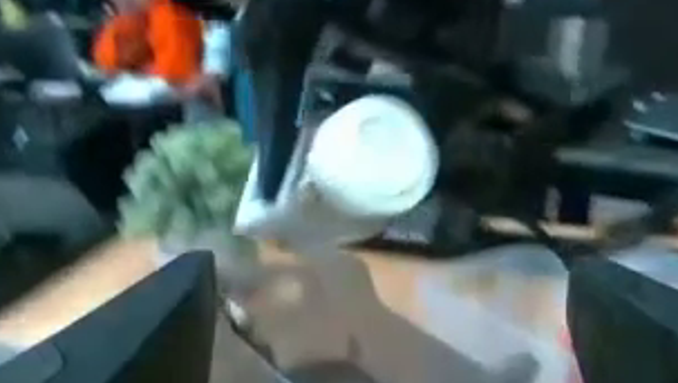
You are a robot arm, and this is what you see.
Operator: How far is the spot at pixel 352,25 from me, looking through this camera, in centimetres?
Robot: Its depth is about 31.3 centimetres.
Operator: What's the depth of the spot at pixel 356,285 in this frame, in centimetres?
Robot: That's 52.6 centimetres.
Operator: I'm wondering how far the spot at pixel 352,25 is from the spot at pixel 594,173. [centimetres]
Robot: 81.4 centimetres or so.
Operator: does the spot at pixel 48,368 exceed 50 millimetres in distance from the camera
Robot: Yes
